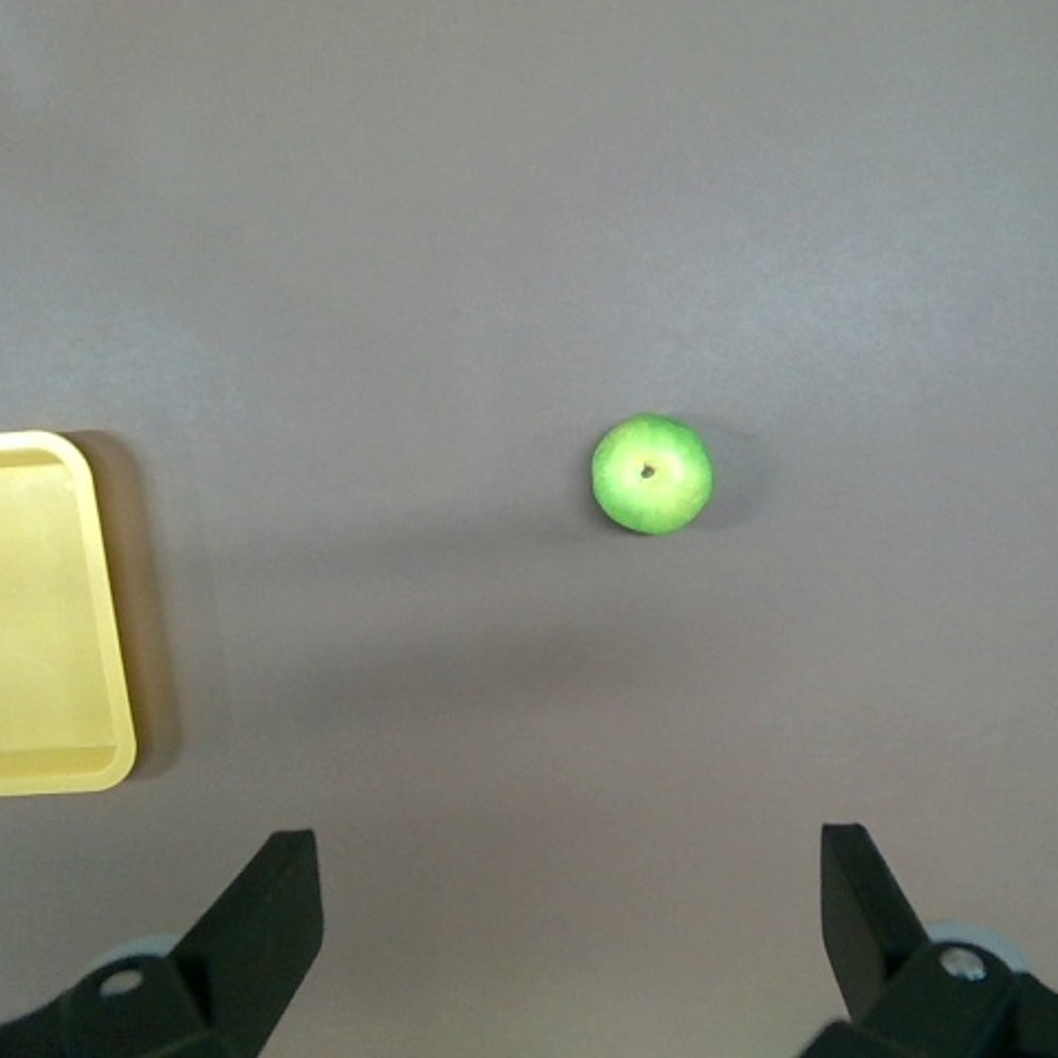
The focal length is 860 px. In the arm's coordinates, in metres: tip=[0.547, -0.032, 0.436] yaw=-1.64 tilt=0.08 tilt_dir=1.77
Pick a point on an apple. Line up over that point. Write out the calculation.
Apple: at (653, 474)
Spot straight below the gripper: (653, 531)
Gap right in the image ≈ 0.003 m
Gap up in the image ≈ 0.045 m
Image right, in the arm's axes = (cos(yaw), sin(yaw)) = (cos(-1.64), sin(-1.64)) = (-0.069, -0.998)
Image up, in the arm's axes = (-sin(yaw), cos(yaw)) = (0.998, -0.069)
Move = gap right * image right + gap up * image up = 0.003 * (-0.069, -0.998) + 0.045 * (0.998, -0.069) = (0.045, -0.006) m
New position = tip + move = (0.547, -0.032) + (0.045, -0.006) = (0.592, -0.038) m
Distance to move = sqrt(0.045^2 + (-0.006)^2) = 0.045 m
Lined up before the move (within 0.02 m)? 0.045 >= 0.02, so no
